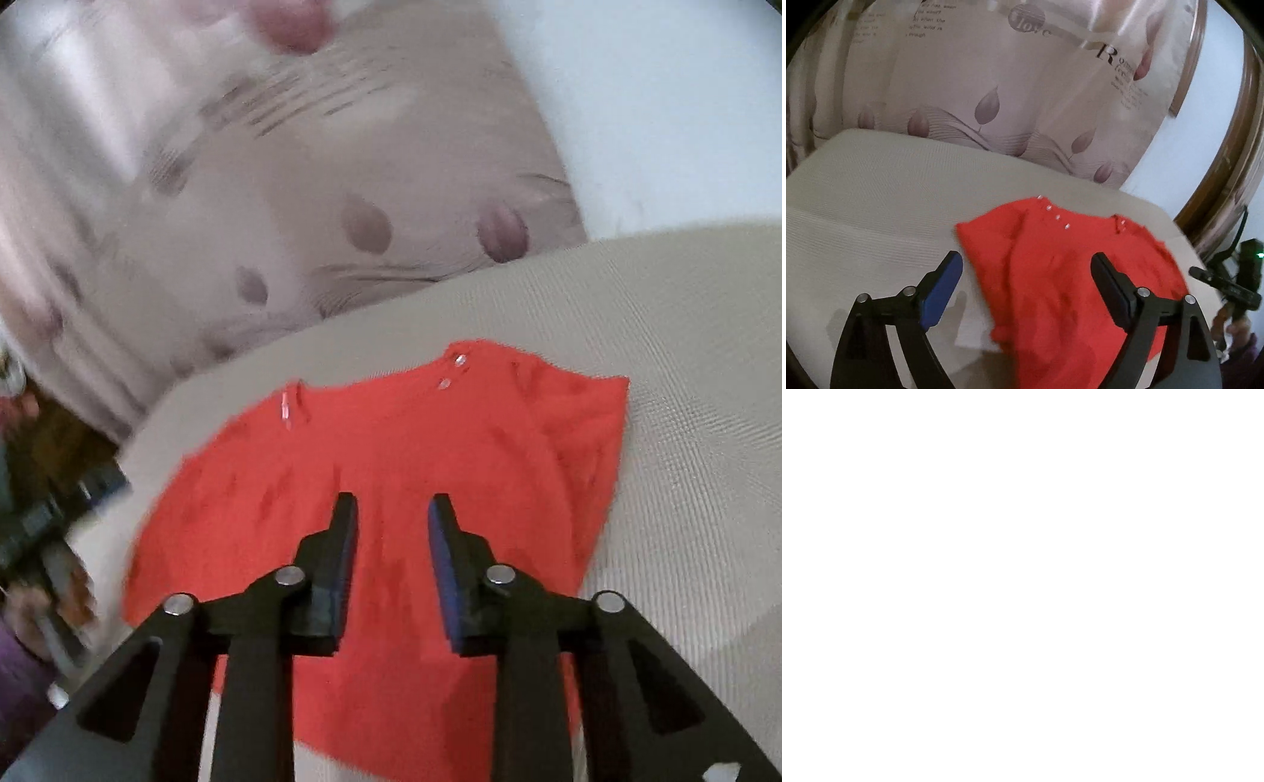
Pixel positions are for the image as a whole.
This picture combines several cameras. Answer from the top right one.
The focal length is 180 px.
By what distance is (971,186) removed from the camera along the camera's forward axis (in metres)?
0.294

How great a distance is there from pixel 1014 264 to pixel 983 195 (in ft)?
0.476

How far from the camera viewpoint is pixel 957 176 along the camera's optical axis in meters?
0.299

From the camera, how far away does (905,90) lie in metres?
0.277

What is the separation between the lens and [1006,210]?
253 millimetres

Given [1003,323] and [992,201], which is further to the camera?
[992,201]

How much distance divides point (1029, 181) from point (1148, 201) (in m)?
0.540

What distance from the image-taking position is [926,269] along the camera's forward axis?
0.158 metres

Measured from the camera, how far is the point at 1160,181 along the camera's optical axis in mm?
567

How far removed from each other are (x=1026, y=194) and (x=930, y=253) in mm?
200

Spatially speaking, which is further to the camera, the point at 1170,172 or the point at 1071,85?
the point at 1170,172

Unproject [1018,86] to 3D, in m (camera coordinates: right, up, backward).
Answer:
(-0.014, 0.245, -0.336)

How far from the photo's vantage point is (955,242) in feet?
0.660

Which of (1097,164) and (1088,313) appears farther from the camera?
(1097,164)

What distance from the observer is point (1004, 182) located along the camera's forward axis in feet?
1.099

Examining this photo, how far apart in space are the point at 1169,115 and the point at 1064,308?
23.90 inches

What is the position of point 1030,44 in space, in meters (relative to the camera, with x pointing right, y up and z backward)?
(0.010, 0.317, -0.271)
